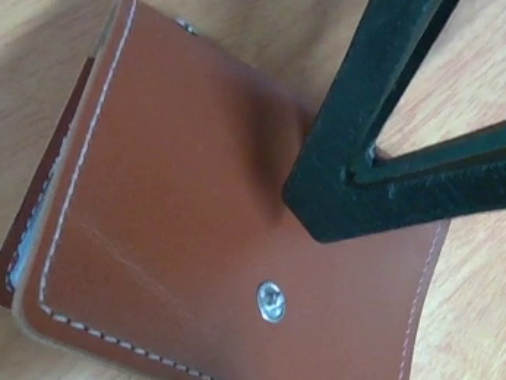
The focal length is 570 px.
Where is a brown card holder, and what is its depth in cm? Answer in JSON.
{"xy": [152, 228], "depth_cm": 10.9}
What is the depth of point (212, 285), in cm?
11.6
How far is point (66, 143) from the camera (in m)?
0.10
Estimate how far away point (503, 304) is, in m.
0.19
